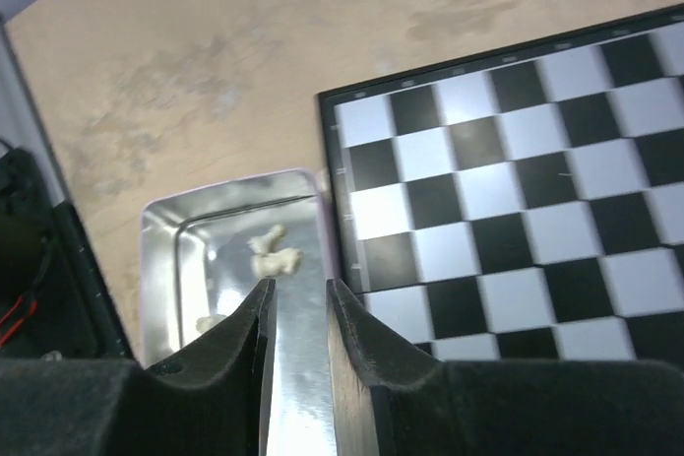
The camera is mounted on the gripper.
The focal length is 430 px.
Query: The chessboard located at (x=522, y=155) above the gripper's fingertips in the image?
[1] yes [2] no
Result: 1
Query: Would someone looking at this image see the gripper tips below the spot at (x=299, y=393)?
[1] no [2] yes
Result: 1
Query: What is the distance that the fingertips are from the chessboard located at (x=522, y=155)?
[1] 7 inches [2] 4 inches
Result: 1
